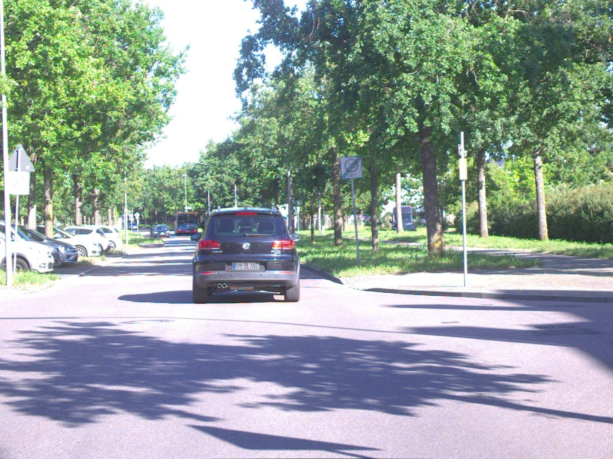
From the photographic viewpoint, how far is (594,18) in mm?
36891

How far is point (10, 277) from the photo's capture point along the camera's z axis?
108 feet

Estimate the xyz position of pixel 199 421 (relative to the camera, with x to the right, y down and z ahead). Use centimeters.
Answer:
(-76, 135, 926)

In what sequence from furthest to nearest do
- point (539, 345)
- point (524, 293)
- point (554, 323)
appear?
point (524, 293) > point (554, 323) > point (539, 345)

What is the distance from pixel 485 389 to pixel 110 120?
154 feet

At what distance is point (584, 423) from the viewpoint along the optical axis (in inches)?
357

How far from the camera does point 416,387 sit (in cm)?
1078

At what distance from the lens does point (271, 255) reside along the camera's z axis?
21.6 m

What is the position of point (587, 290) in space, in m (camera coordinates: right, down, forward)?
(5.02, 1.09, 23.44)

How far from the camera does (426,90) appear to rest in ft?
98.0

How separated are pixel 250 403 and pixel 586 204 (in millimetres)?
49437

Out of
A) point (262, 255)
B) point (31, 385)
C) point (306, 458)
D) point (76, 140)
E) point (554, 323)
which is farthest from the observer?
point (76, 140)

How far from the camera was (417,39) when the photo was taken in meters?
29.8

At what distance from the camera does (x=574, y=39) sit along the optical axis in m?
34.5

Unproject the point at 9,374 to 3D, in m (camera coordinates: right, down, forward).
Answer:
(-2.80, 1.36, 12.41)

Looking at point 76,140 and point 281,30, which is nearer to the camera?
point 281,30

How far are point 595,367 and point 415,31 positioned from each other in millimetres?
20966

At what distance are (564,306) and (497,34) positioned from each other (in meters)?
12.2

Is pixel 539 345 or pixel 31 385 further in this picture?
pixel 539 345

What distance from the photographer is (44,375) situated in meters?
12.3

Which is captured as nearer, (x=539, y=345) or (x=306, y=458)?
(x=306, y=458)

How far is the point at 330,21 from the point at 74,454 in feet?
89.2

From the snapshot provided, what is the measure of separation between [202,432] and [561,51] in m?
25.4
